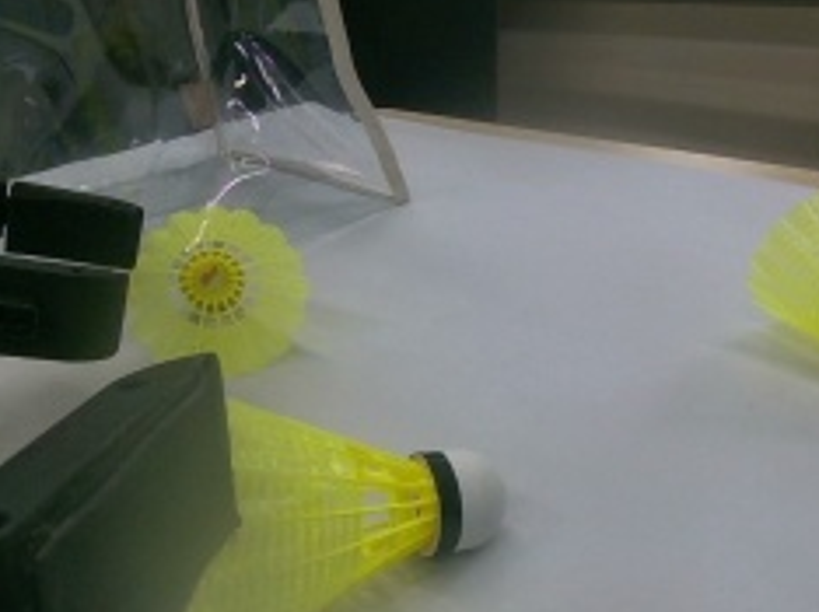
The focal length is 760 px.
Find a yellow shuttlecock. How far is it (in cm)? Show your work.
Position in the image: (218, 288)
Opposite edges: (138, 268), (301, 309)
Size in the image = √((301 - 138)² + (309 - 268)²) = 168 px
Actual size ≈ 6.0 cm
Depth = focal length × actual size / size in the image = 760 × 6.0 / 168 = 27.1 cm
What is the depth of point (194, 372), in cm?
7.9
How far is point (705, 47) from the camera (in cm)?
153.4
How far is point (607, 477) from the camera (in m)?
0.227
